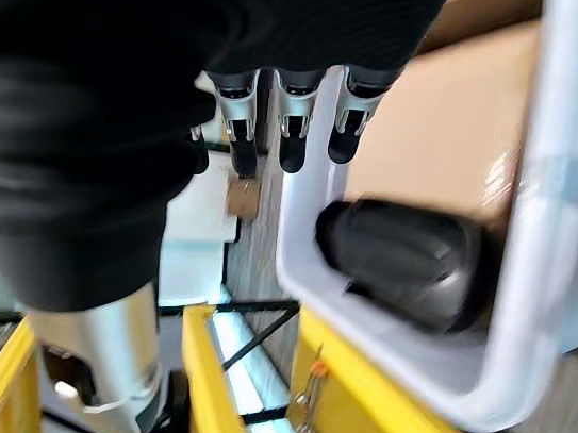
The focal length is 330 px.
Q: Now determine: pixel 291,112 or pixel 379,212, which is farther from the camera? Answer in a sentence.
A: My answer is pixel 379,212.
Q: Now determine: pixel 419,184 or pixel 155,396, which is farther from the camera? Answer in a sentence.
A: My answer is pixel 419,184.
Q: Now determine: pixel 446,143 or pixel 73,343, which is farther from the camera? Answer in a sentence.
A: My answer is pixel 446,143.
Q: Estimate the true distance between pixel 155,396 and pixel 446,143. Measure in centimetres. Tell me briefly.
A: approx 32.3 cm
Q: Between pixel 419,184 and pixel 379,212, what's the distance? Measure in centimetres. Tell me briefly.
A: 5.1 cm
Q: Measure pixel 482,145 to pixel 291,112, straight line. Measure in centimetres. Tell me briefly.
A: ~22.5 cm
